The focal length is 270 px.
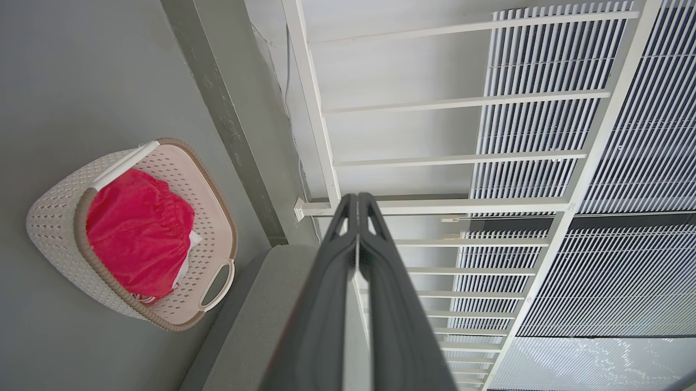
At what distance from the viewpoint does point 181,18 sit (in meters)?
0.566

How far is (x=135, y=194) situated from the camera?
41.7cm

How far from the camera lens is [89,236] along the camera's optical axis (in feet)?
1.188

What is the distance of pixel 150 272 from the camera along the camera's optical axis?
422mm

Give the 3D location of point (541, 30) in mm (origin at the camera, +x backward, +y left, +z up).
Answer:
(-644, -491, 394)

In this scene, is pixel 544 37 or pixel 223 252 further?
pixel 544 37

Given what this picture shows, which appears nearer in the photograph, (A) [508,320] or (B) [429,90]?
(B) [429,90]

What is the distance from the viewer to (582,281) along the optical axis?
112.5cm

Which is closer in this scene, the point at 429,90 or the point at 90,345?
the point at 90,345

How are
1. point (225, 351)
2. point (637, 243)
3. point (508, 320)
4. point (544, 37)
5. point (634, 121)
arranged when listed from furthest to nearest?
1. point (508, 320)
2. point (637, 243)
3. point (634, 121)
4. point (544, 37)
5. point (225, 351)

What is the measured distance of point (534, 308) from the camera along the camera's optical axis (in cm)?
127.5

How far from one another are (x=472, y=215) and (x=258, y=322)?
87.3 cm

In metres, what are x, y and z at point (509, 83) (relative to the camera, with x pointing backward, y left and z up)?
(-0.722, -0.450, 0.286)

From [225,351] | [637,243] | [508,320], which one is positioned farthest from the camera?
[508,320]

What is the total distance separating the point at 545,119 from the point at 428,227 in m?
0.640

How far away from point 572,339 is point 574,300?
1.108 ft

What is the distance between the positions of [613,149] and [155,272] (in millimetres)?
1260

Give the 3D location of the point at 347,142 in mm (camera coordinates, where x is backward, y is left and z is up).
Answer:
(-1113, -3, 184)

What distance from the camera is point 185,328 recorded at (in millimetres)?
407

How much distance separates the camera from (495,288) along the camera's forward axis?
1.246 m

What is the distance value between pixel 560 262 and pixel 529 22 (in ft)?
3.200

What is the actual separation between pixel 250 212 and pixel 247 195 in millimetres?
59

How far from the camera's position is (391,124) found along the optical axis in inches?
40.73
